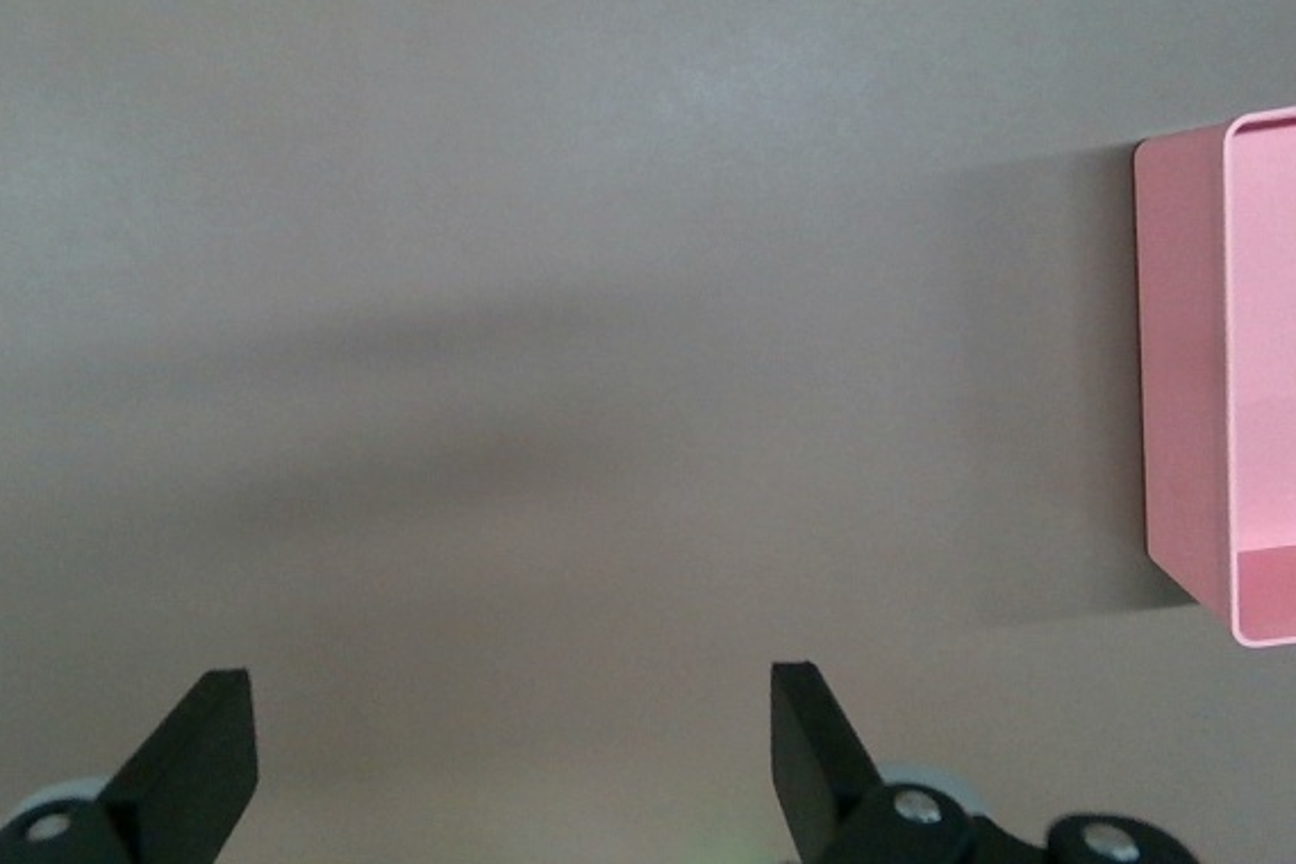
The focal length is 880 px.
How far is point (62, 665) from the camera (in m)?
0.674
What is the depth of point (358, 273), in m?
0.610
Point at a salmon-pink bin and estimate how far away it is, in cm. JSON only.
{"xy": [1213, 185], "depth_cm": 50.1}
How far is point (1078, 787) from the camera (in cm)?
66.6
